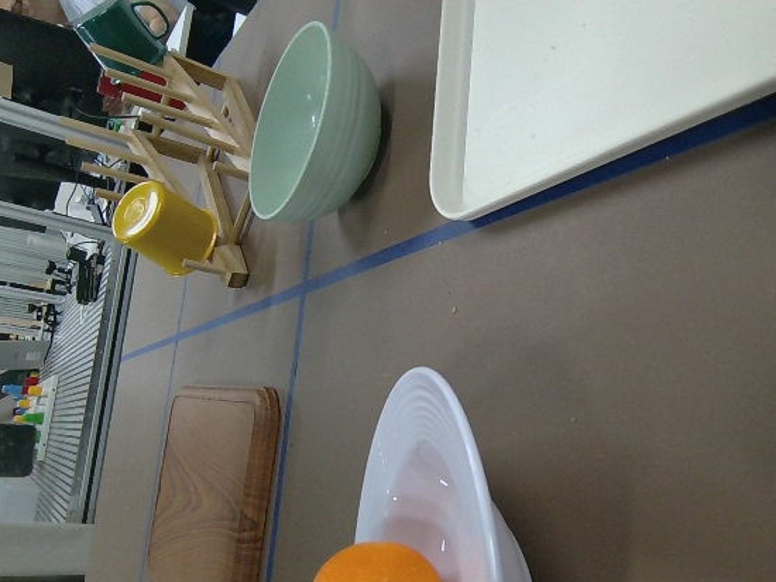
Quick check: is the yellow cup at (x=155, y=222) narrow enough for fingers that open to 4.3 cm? no
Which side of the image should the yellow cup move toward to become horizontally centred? right
